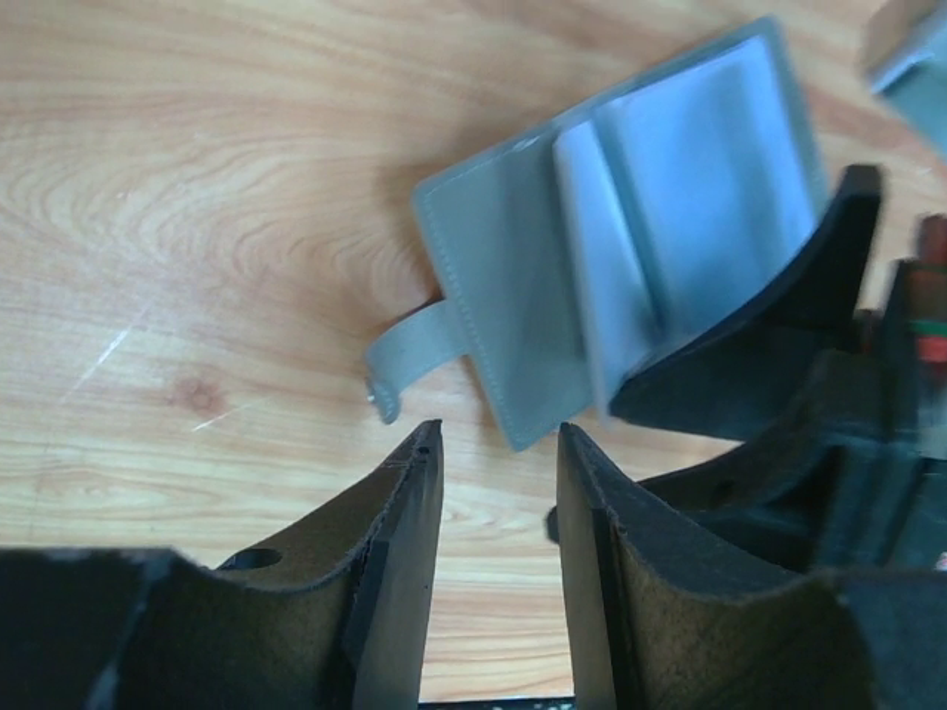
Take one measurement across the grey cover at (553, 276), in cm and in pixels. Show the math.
Actual span: about 18.8 cm
Edge pixels: (369, 367), (815, 148)
Span in the image = sqrt((815 - 369)^2 + (367 - 148)^2) = 497 px
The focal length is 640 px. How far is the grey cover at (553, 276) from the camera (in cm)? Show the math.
Distance from the camera = focal length * actual span / span in the image = 640 * 18.8 / 497 = 24.2 cm
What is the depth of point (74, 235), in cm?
18.6
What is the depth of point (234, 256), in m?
0.201
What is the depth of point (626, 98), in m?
0.216
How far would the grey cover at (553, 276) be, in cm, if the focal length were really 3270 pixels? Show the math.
Distance from the camera = focal length * actual span / span in the image = 3270 * 18.8 / 497 = 123.7 cm
